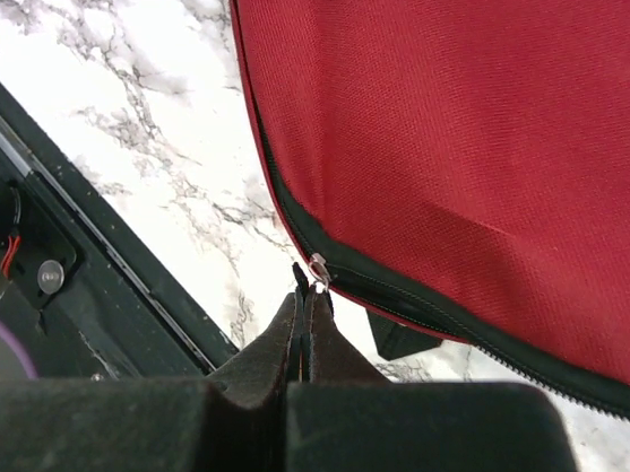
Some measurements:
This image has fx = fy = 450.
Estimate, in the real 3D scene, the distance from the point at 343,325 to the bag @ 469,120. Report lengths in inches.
roughly 7.3 in

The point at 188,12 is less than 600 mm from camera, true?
yes

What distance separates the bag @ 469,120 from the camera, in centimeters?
roughly 15.6 cm

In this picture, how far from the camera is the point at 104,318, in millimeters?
roughly 378 mm

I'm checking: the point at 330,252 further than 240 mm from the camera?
no

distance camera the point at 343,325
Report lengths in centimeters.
roughly 30.5 cm

